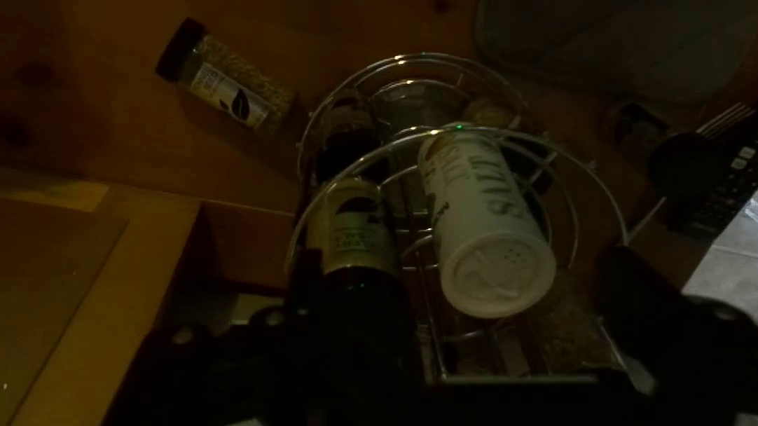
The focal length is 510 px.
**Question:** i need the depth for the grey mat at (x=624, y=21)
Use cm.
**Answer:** 36.5 centimetres

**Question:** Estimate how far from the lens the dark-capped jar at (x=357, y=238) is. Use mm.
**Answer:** 210 millimetres

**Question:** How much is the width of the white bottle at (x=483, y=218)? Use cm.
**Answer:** 3.8 centimetres

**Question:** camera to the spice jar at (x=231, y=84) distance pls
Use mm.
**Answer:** 343 millimetres

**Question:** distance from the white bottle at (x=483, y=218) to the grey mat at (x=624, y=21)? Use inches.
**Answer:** 10.5 inches

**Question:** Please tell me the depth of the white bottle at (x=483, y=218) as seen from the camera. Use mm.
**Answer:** 181 millimetres

